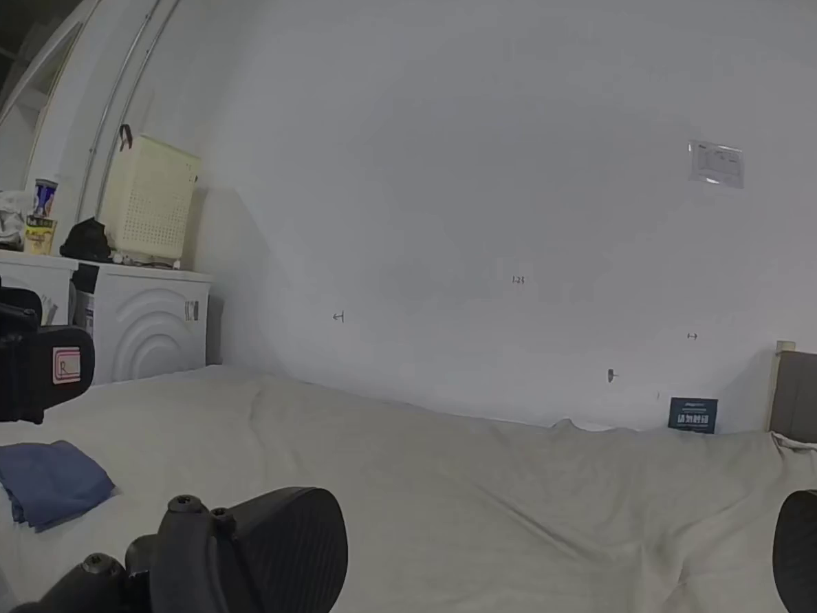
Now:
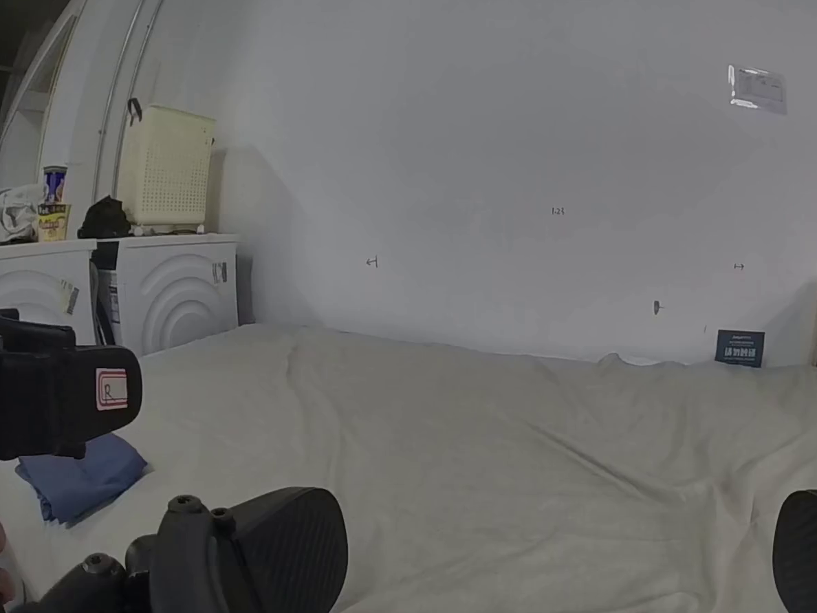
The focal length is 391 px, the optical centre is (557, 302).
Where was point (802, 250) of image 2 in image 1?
[755, 319]
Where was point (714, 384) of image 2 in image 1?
[663, 450]
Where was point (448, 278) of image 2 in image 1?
[410, 339]
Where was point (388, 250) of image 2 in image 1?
[354, 306]
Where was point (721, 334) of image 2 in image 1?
[674, 401]
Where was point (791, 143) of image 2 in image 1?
[746, 216]
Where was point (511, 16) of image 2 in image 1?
[486, 87]
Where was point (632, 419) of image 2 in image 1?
[576, 483]
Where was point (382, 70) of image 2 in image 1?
[361, 130]
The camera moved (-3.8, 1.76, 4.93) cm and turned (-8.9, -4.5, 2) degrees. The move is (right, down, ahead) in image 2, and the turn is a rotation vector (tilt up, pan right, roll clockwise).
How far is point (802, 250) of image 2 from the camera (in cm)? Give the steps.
In image 1: (755, 319)
Lens distortion: too large to triangulate
Depth ≈ 118.3 cm
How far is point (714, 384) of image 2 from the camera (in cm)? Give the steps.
In image 1: (663, 450)
Lens distortion: too large to triangulate
Depth ≈ 97.8 cm
